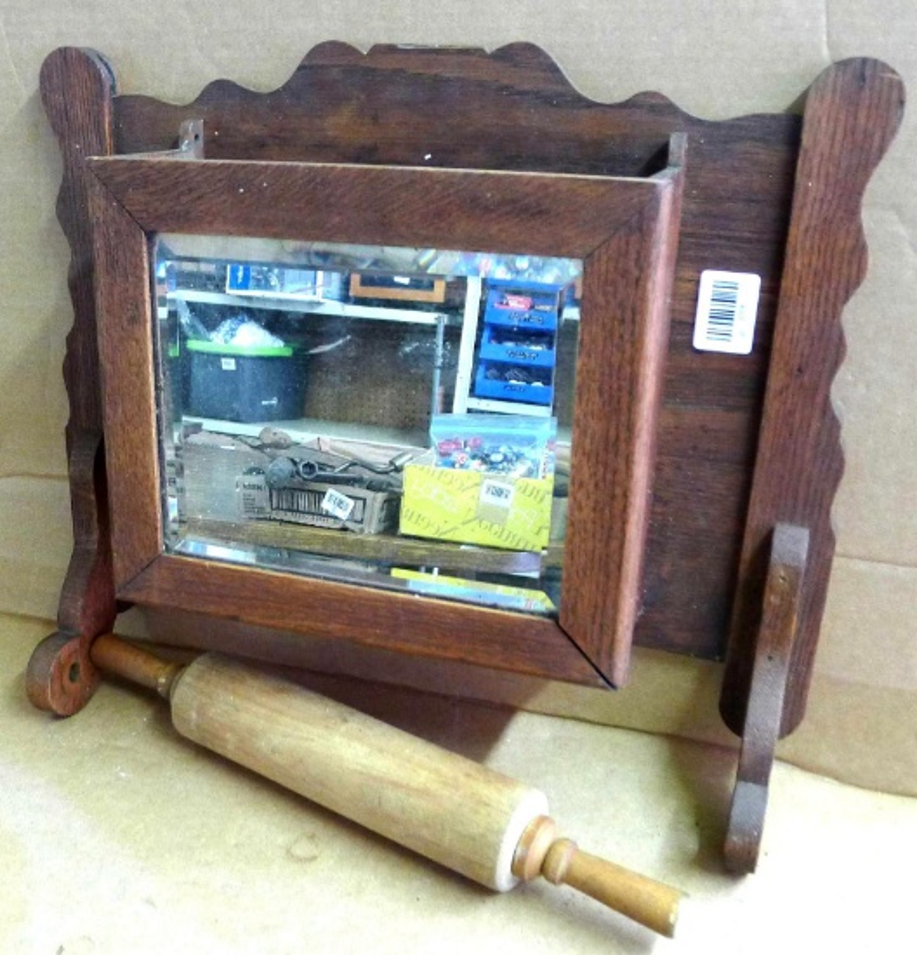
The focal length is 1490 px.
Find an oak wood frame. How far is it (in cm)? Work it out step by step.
Position in the image: (700, 389)
Edges: (47, 111), (839, 445)
Apparent span = sqrt((839 - 47)^2 + (445 - 111)^2) = 860 px
Actual span ≈ 60.4 cm
Distance = focal length * actual span / apparent span = 1490 * 60.4 / 860 = 104.6 cm
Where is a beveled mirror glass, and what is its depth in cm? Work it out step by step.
Position in the image: (369, 412)
Edges: (157, 353), (567, 467)
Apparent span = sqrt((567 - 157)^2 + (467 - 353)^2) = 426 px
Actual span ≈ 29.5 cm
Distance = focal length * actual span / apparent span = 1490 * 29.5 / 426 = 103.2 cm
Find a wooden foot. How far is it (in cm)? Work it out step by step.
Position in the image: (766, 695)
Edges: (738, 872), (791, 525)
Apparent span = sqrt((791 - 738)^2 + (872 - 525)^2) = 351 px
Actual span ≈ 24.2 cm
Distance = focal length * actual span / apparent span = 1490 * 24.2 / 351 = 102.7 cm
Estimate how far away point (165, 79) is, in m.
1.115
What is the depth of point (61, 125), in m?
1.126
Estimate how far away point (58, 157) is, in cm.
115.5
